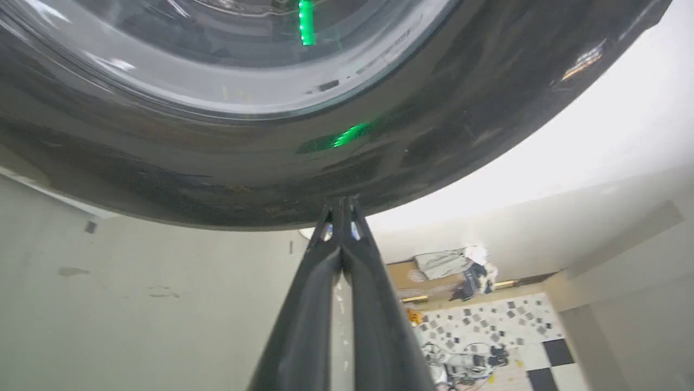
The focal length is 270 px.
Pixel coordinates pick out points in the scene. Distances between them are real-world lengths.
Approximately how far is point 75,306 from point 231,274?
0.39 meters

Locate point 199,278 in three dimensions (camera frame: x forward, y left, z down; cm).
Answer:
(65.9, 37.0, 22.4)

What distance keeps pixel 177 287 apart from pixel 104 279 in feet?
0.53

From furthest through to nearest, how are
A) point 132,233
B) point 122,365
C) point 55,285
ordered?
point 132,233
point 122,365
point 55,285

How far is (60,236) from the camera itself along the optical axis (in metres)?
0.40

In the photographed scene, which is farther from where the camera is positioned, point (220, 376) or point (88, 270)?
point (220, 376)

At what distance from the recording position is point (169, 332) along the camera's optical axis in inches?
21.56

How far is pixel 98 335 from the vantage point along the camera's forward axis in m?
0.42

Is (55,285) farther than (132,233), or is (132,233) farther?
(132,233)

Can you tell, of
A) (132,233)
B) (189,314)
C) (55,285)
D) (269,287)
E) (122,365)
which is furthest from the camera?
(269,287)

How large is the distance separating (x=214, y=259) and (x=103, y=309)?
0.29 meters

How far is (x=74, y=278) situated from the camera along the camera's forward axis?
0.41 metres

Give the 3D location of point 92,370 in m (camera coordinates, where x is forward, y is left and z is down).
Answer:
(0.397, 0.409, 0.293)

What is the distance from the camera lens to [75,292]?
0.40 metres

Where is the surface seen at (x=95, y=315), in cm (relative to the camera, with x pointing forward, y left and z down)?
(42.2, 42.2, 21.1)

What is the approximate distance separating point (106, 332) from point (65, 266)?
132 mm

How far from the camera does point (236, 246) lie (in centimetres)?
82.5

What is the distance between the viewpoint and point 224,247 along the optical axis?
771 millimetres

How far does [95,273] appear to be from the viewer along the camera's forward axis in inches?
17.23

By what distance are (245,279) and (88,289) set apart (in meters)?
0.44

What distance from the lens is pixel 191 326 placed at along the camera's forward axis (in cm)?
60.1

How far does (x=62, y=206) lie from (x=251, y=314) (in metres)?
0.57

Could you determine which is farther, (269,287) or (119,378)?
(269,287)
